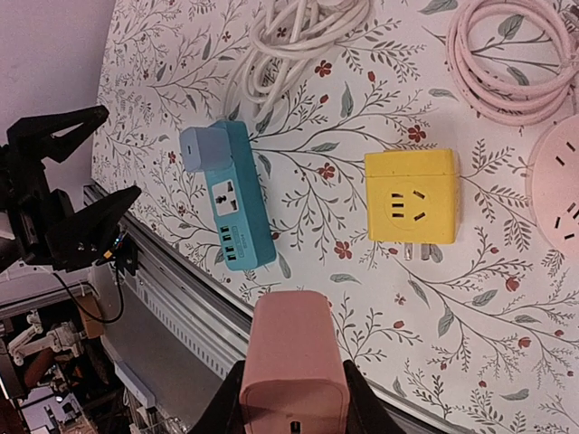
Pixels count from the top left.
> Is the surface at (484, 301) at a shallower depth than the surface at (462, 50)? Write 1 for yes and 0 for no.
0
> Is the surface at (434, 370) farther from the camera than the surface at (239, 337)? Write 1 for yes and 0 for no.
0
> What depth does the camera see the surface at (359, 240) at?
About 27.1 centimetres.
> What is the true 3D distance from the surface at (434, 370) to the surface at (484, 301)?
About 8.4 centimetres.
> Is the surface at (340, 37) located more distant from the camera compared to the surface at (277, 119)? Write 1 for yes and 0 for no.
0
